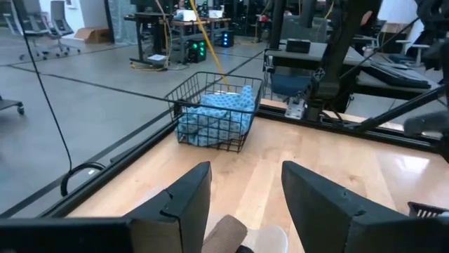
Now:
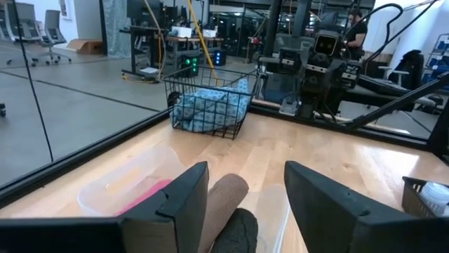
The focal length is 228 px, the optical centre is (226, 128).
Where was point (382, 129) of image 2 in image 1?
[393, 130]
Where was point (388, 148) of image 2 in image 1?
[397, 153]
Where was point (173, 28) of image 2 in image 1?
[178, 12]
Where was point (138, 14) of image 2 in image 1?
[142, 0]
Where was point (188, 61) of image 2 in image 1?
[195, 45]
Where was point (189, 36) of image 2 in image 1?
[194, 20]
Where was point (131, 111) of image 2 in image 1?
[142, 102]
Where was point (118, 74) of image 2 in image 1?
[126, 62]
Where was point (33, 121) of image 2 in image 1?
[49, 117]
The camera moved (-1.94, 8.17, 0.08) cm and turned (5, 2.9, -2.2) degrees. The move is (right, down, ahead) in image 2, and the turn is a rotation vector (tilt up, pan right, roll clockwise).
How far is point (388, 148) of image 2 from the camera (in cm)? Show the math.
In image 1: (397, 153)
Lens distortion: small
Without the rotation = (397, 153) rotated by (-5, -2.9, 2.2) degrees = (380, 178)
Disparity in y = 178 - 148 = 30 px
Pixels from centre = 178 - 128 = 50 px
Depth = (focal length · move down - pixels from centre · move ahead) / disparity = (228 · 8.17 - 50 · 0.08) / 30 = (1862.76 - 4) / 30 = 1858.76 / 30 = 62.0 cm
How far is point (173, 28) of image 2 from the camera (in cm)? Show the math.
In image 1: (178, 12)
Lens distortion: small
Without the rotation = (178, 12) rotated by (-5, -2.9, 2.2) degrees = (172, 33)
Disparity in y = 33 - 28 = 5 px, too small to triangulate
Depth by eye ≈ 450.4 cm
